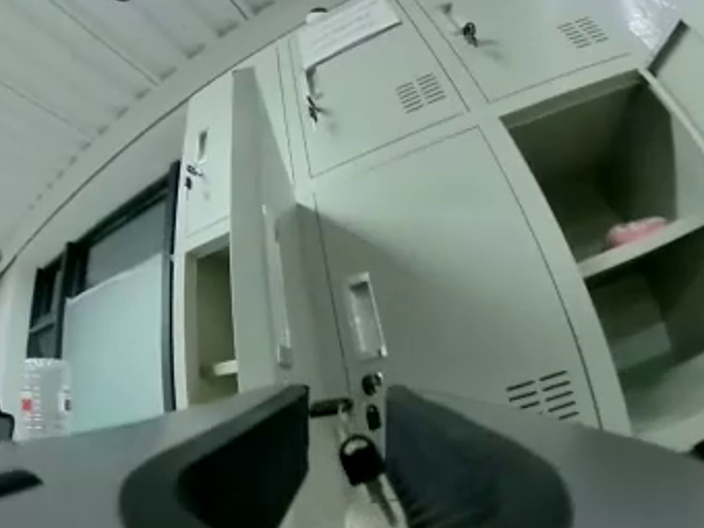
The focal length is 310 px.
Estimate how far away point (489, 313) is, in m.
0.322
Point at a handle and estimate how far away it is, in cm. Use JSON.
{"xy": [359, 295], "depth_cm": 39.4}
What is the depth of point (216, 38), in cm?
159.8
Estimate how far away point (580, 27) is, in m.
0.378
